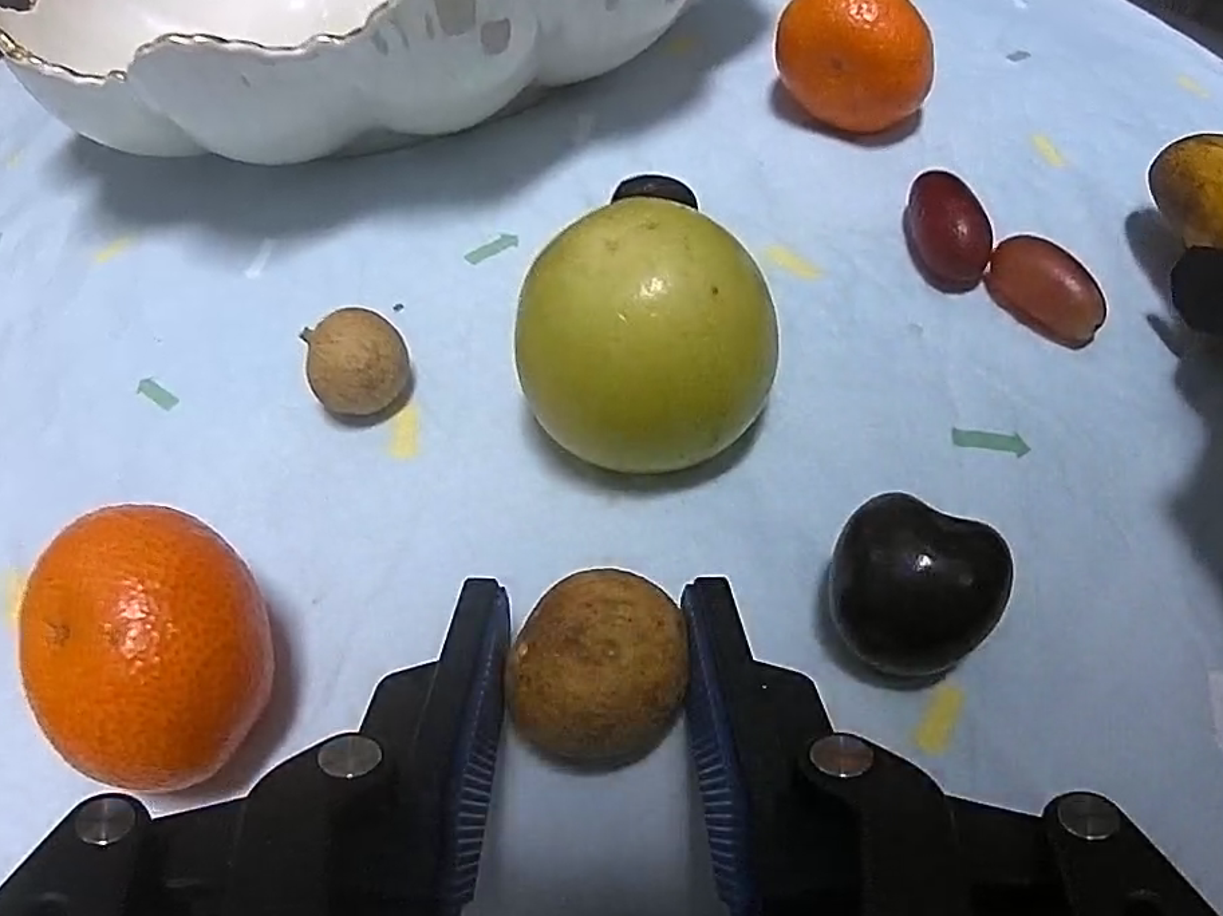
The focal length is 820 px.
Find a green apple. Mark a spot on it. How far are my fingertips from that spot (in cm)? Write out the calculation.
Where the fingertips would meet: pixel (591, 607), depth ≈ 13.1 cm
Green apple: pixel (643, 326), depth ≈ 12.7 cm
Forward = object depth - fingertip depth = 12.7 - 13.1 = -0.4 cm
Right of the fingertips ≈ 0.8 cm
Down from the fingertips ≈ -4.5 cm
Distance = √(forward² + right² + down²) = √((-0.4)² + 0.8² + (-4.5)²) = 4.6 cm
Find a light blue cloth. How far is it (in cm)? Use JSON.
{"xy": [34, 326], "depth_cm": 19.6}
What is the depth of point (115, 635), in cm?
9.9
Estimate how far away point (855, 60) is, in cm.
19.6
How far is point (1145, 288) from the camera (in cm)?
16.9
